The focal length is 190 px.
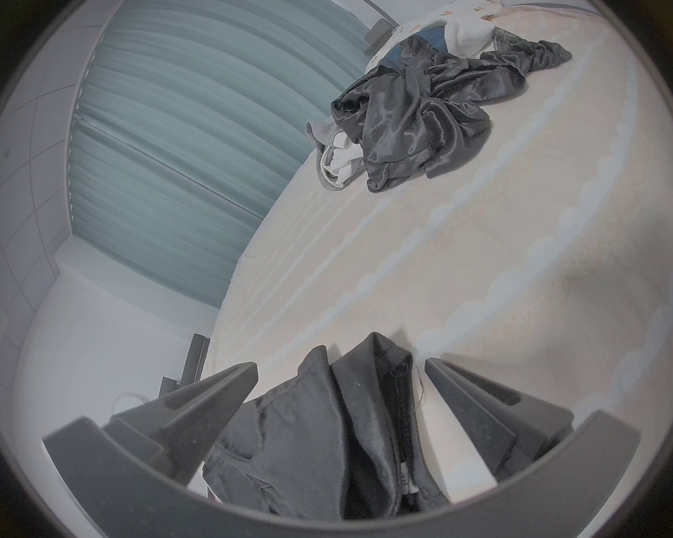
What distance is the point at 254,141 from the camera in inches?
45.94

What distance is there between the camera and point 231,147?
115.9 centimetres

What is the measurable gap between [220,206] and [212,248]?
0.512 meters

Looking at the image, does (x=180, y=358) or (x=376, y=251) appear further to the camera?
(x=180, y=358)

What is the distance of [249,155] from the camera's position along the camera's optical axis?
48.43 inches

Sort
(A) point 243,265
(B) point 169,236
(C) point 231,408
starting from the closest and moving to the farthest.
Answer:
(C) point 231,408 < (A) point 243,265 < (B) point 169,236

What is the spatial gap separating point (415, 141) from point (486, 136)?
0.229 ft

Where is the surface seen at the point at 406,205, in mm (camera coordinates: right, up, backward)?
(70, 62, -172)

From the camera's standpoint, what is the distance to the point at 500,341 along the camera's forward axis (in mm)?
72

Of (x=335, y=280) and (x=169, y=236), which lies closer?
(x=335, y=280)

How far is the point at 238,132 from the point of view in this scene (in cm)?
109.8

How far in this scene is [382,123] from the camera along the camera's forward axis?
17.5cm

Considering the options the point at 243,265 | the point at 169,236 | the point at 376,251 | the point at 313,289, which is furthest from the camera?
the point at 169,236

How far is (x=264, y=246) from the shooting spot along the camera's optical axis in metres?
0.697

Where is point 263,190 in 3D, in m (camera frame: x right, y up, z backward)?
(-0.617, 0.659, -1.435)

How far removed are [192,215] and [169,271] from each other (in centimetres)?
93.0

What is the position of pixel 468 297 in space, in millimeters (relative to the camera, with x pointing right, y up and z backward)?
(79, -17, -96)

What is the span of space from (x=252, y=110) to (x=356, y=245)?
4.967ft

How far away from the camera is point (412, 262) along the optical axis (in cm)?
14.0

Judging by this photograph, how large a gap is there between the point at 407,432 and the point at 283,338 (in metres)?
0.206

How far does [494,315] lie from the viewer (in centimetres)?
8.0

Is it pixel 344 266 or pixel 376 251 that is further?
pixel 344 266

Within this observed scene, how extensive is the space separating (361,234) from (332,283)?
6.7 centimetres
